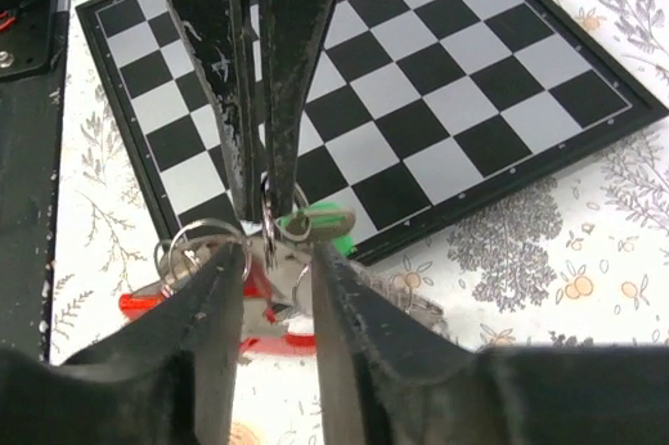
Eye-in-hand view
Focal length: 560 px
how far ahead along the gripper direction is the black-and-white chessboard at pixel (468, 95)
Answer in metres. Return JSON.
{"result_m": 0.199}
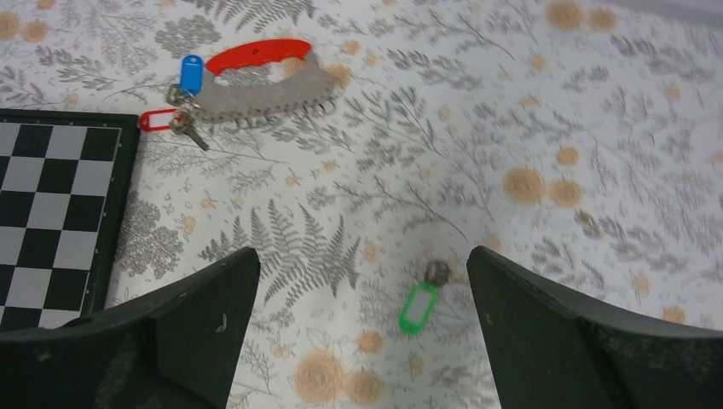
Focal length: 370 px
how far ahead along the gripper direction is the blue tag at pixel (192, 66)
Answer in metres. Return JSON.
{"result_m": 0.295}
